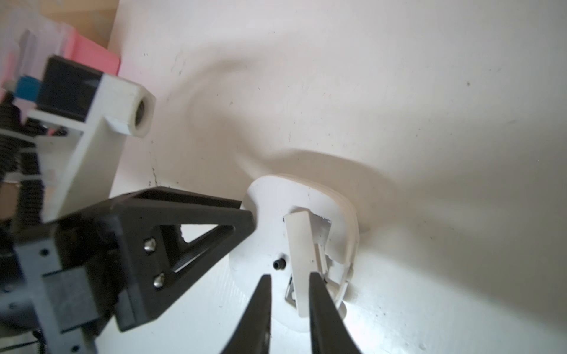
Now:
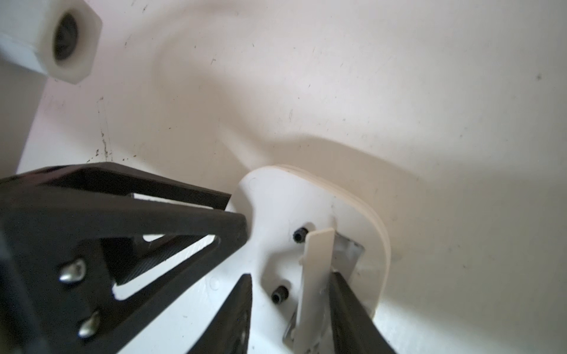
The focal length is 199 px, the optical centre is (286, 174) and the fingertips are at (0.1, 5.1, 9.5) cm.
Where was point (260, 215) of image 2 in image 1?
[262, 211]
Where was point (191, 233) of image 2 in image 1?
[216, 224]
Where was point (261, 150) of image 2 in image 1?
[264, 166]
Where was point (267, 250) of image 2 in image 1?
[269, 235]
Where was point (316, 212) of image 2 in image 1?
[298, 201]
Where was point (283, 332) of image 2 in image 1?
[285, 292]
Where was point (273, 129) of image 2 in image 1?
[276, 148]
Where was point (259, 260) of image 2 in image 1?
[264, 243]
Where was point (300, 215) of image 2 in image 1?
[288, 206]
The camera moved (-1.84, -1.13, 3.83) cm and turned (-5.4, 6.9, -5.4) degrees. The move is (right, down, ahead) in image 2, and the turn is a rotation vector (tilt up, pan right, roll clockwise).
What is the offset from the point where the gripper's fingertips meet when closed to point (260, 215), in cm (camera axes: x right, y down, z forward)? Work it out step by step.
Same point in image 1: (262, 211)
Lens distortion: small
Corrected for the turn = (262, 211) rotated by (5.4, -6.9, 5.4) degrees = (235, 189)
Disparity in y = 189 - 215 = -26 px
Pixels from centre = 189 - 174 = 15 px
Depth = (focal length * move down - pixels from centre * move ahead) / disparity = (199 * (-1.13) - 15 * 3.83) / (-26) = (-224.87 - 57.45) / (-26) = -282.32 / (-26) = 10.9 cm
Right of the camera = (x - centre x) * depth / focal length = (260 - 286) * 10.9 / 199 = -1.4 cm
Down from the camera = (y - centre y) * depth / focal length = (215 - 174) * 10.9 / 199 = 2.2 cm
Offset = (right, down, depth) - fingertips = (-1.4, 2.2, 10.9) - (0.1, 5.1, 9.5) = (-1.5, -2.9, 1.4) cm
Between the fingers? no
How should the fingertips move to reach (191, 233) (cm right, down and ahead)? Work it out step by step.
Same point in image 1: (216, 224)
Lens distortion: small
Corrected for the turn = (216, 224) rotated by (5.4, -6.9, 5.4) degrees = (186, 198)
Disparity in y = 198 - 233 = -35 px
Pixels from centre = 198 - 174 = 24 px
Depth = (focal length * move down - pixels from centre * move ahead) / disparity = (199 * (-1.13) - 24 * 3.83) / (-35) = (-224.87 - 91.92) / (-35) = -316.79 / (-35) = 9.1 cm
Right of the camera ~ -4.3 cm
Down from the camera ~ 2.5 cm
Offset = (right, down, depth) - fingertips = (-4.3, 2.5, 9.1) - (0.1, 5.1, 9.5) = (-4.4, -2.6, -0.4) cm
Between the fingers? no
